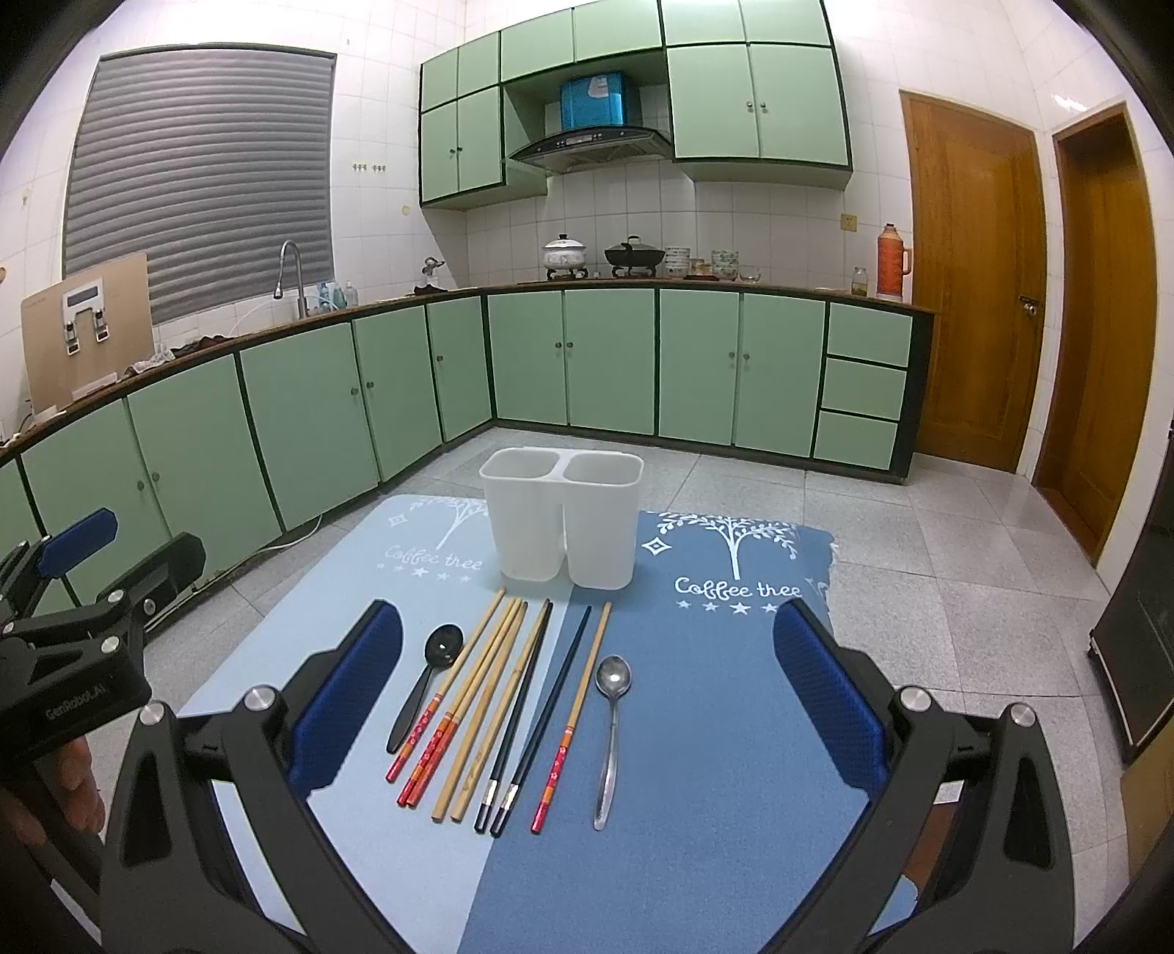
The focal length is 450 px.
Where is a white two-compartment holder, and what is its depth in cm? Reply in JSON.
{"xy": [556, 501], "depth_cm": 42.3}
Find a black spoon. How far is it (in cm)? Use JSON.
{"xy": [446, 641], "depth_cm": 37.1}
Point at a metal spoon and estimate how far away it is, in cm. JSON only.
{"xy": [613, 677], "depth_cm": 34.2}
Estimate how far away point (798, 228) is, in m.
1.877
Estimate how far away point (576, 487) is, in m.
0.401
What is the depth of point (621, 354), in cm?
204.7
